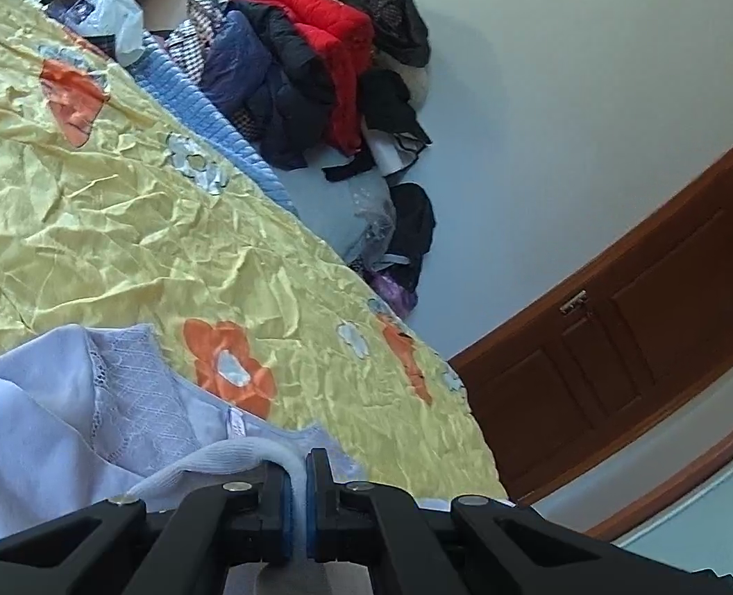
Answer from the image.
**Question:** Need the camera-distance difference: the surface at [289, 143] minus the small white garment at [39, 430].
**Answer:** around 1.324 m

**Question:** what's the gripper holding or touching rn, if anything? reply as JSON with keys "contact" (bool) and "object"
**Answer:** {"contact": true, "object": "pale white/lavender garment"}

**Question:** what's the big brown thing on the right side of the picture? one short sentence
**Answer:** It's a brown wooden door with a metal handle.

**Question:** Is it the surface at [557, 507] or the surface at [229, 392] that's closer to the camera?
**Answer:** the surface at [229, 392]

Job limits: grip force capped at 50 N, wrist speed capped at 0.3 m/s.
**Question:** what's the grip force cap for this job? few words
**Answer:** 50 N

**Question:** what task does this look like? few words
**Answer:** picking up or folding clothing on a bed

